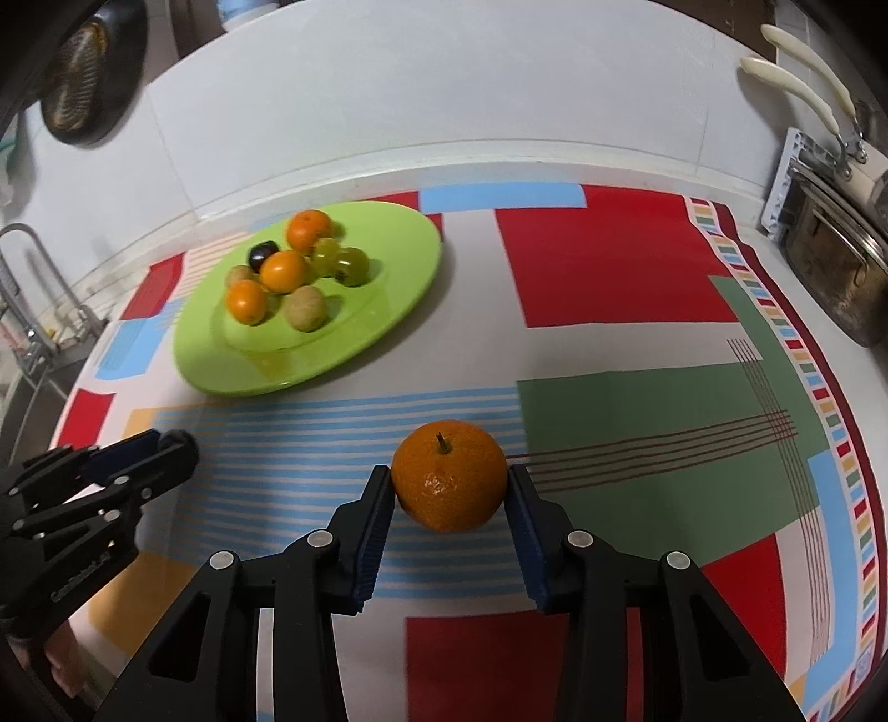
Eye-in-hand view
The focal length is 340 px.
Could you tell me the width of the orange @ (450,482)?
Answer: 3.8 cm
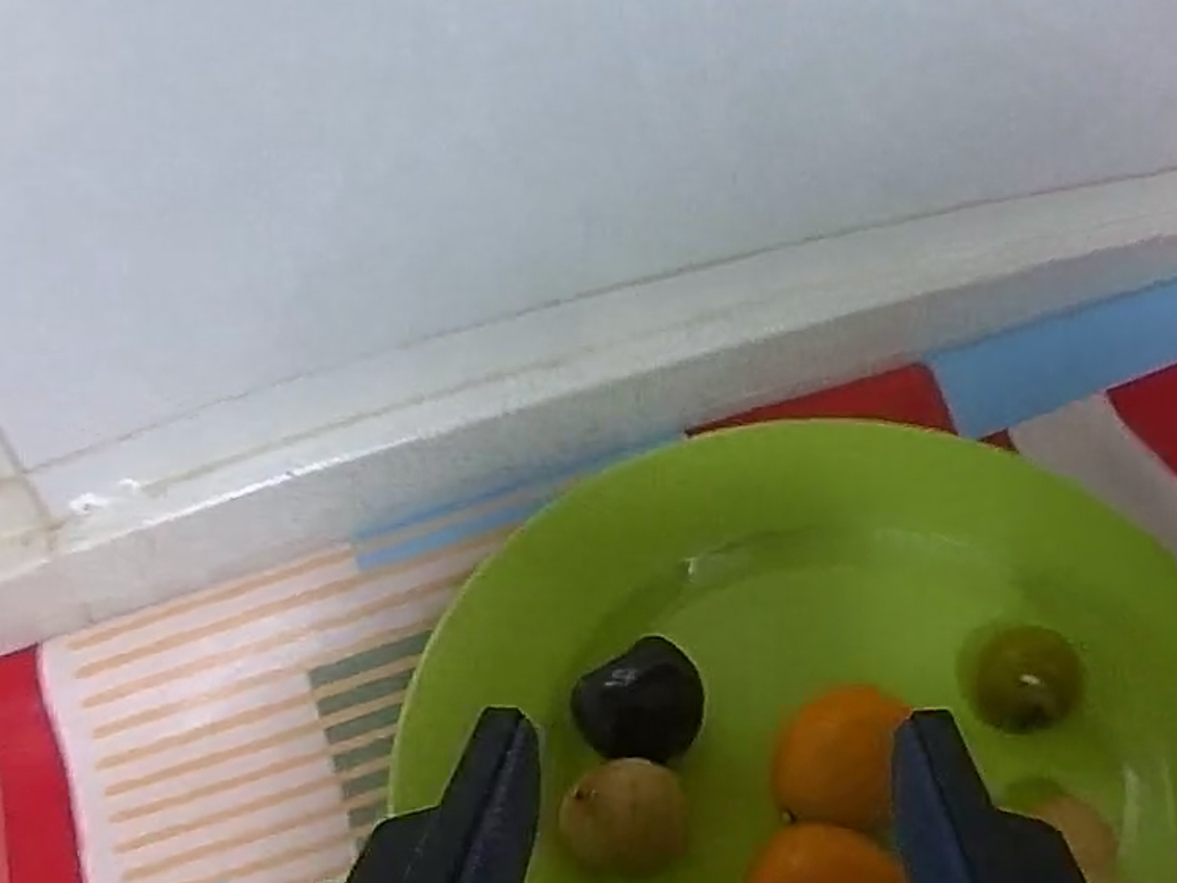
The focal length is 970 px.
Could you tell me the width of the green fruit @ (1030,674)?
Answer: 2.8 cm
